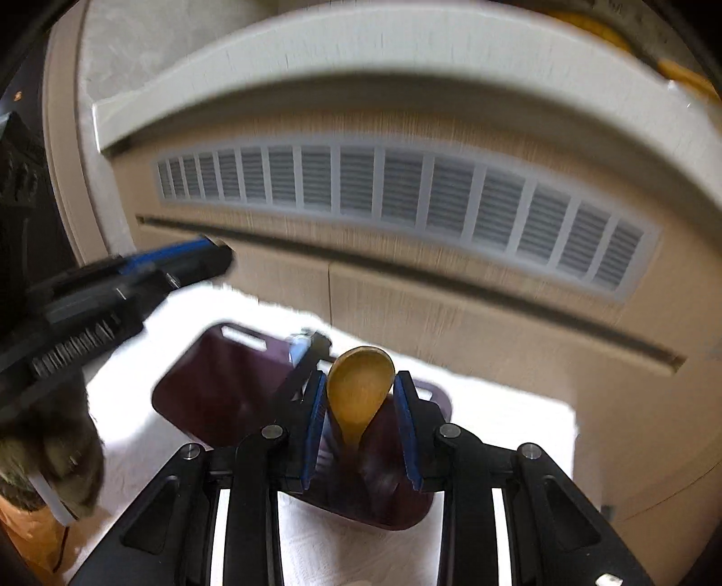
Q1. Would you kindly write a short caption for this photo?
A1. A black gripper holds a wooden spoon above a white surface in front of pale wooden cabinetry.

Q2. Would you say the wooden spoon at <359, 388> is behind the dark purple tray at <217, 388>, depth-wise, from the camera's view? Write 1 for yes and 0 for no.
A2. 0

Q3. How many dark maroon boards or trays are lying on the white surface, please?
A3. Two

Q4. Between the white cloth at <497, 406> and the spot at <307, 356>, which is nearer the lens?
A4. spot at <307, 356>

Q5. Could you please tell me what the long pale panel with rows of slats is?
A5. A vent grille

